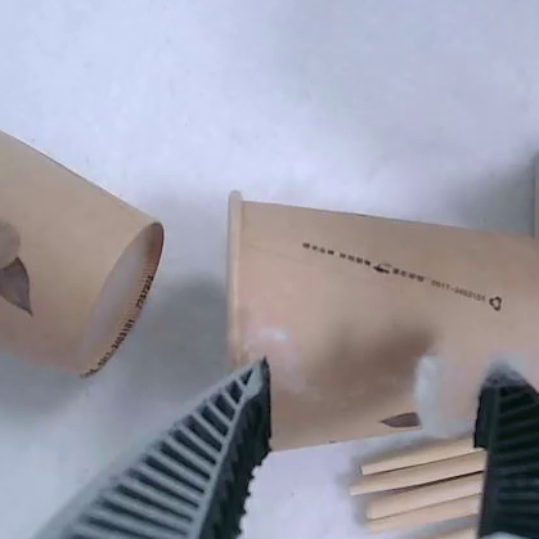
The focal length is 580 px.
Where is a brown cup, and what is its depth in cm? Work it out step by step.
Location: (392, 296)
Opposite edges: (398, 220), (398, 431)
Apparent size = 431 - 220 = 211 px
True size ≈ 5.4 cm
Depth = focal length * true size / apparent size = 580 * 5.4 / 211 = 14.8 cm
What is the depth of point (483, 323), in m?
0.14
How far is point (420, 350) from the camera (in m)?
0.14
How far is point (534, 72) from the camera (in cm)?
22.6
